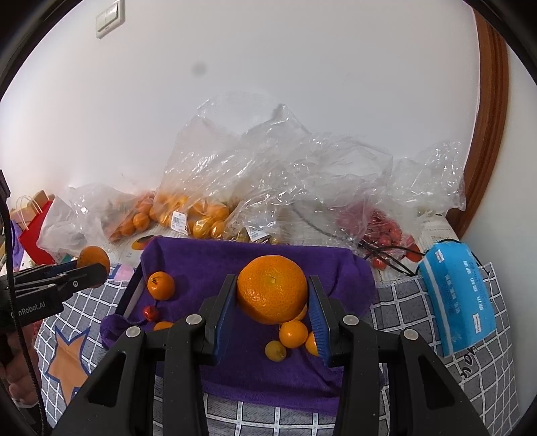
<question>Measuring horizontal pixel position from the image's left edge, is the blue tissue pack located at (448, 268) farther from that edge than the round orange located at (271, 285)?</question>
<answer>yes</answer>
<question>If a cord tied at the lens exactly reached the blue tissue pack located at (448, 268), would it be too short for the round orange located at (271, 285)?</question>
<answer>no</answer>
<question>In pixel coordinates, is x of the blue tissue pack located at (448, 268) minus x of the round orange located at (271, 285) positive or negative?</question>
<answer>positive</answer>
